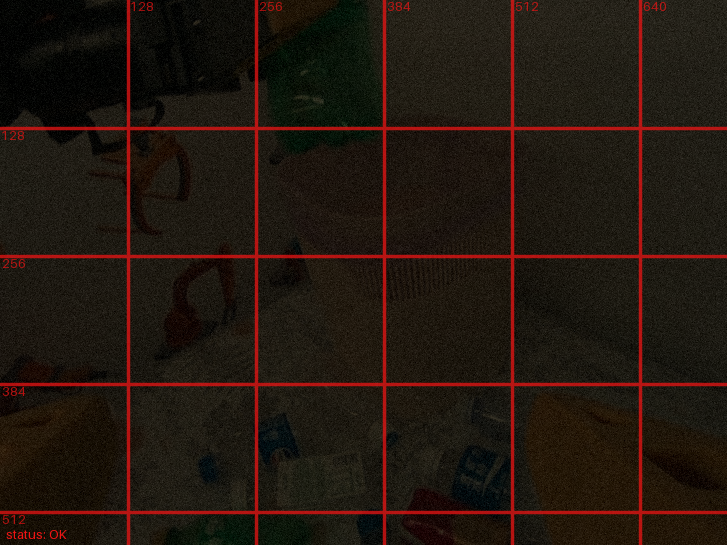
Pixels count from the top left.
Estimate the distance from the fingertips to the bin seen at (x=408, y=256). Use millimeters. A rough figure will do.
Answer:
403 mm
